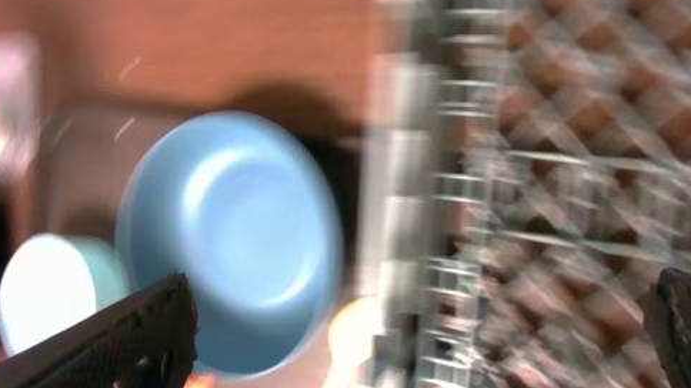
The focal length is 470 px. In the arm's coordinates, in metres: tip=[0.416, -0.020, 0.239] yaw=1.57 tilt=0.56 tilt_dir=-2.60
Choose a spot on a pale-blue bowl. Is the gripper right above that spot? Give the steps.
Pale-blue bowl: at (229, 220)
Where the gripper would land: (522, 207)
Error right in the image ≈ -0.251 m
Error up in the image ≈ -0.019 m
Image right, in the arm's axes = (cos(yaw), sin(yaw)) = (cos(1.57), sin(1.57)) = (0.001, 1.000)
Image up, in the arm's axes = (-sin(yaw), cos(yaw)) = (-1.000, 0.001)
Move = error right × image right + error up × image up = -0.251 × (0.001, 1.000) + (-0.019) × (-1.000, 0.001) = (0.019, -0.251) m
Target = tip + move = (0.416, -0.020) + (0.019, -0.251) = (0.435, -0.271) m
Length of the move = √(0.019² + (-0.251)²) = 0.252 m
Lined up (within 0.02 m)? 0.252 ≥ 0.02, so no
